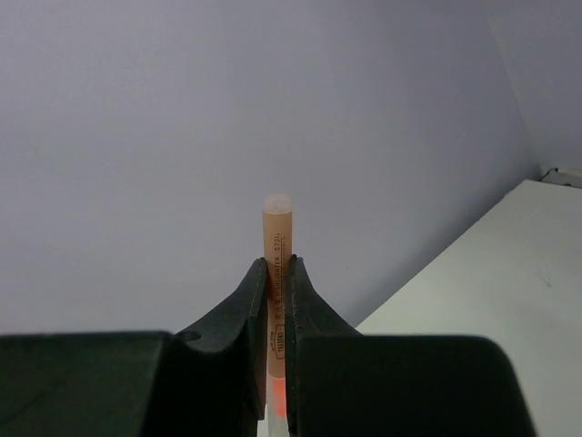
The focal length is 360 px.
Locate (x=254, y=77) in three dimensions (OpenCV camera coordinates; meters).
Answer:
(-0.039, -0.145, 0.364)

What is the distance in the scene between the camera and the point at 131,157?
1.148 feet

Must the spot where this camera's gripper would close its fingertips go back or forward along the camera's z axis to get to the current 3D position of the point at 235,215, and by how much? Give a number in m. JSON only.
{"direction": "forward", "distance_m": 0.242}

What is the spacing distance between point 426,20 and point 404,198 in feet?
0.666

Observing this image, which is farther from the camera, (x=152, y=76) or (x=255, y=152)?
(x=255, y=152)

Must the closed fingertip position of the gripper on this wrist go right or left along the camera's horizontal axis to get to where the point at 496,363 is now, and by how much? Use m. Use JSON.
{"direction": "right", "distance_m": 0.023}

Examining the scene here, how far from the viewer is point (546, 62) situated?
0.400 m

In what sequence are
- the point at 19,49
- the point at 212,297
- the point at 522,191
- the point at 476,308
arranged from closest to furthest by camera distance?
1. the point at 19,49
2. the point at 476,308
3. the point at 212,297
4. the point at 522,191

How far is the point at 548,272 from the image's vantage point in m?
0.345

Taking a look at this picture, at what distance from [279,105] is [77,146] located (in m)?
0.200

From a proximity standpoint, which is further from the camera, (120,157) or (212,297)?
(212,297)

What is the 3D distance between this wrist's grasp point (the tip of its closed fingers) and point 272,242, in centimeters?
1.7

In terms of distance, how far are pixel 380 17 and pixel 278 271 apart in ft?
1.190

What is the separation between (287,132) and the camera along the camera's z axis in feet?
1.266

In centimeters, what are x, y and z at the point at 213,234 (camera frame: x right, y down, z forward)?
(-8.6, 1.5, 39.0)

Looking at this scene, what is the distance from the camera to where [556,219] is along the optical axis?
389mm

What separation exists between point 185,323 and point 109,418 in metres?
0.402

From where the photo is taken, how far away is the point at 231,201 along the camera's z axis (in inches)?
15.22

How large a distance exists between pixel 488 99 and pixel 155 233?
429mm

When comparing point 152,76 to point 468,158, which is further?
point 468,158

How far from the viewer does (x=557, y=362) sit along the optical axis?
0.280 meters

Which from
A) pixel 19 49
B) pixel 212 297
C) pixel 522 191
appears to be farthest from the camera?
pixel 522 191

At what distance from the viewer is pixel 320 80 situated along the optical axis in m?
0.383

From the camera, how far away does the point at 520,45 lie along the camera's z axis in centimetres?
41.2

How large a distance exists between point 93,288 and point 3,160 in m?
0.144

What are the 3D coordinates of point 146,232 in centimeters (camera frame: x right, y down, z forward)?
(-15.1, 1.2, 37.1)

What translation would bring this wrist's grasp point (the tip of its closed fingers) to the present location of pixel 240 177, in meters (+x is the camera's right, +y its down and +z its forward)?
(-0.050, -0.065, 0.234)
